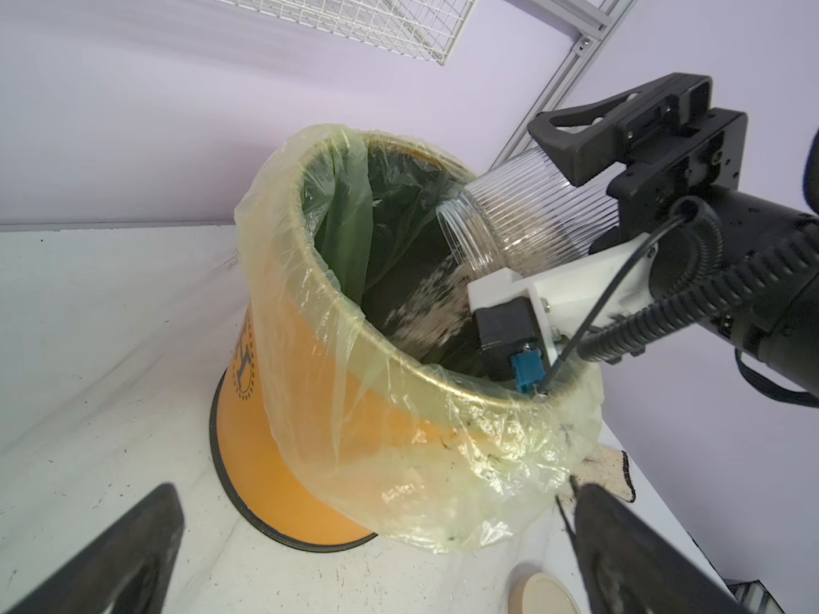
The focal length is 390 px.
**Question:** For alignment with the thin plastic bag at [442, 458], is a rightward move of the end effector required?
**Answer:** Yep.

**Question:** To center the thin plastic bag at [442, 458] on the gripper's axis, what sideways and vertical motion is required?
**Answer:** 2.6 centimetres right, 6.1 centimetres down.

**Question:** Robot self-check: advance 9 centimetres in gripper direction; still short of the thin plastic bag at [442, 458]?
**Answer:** Nope.

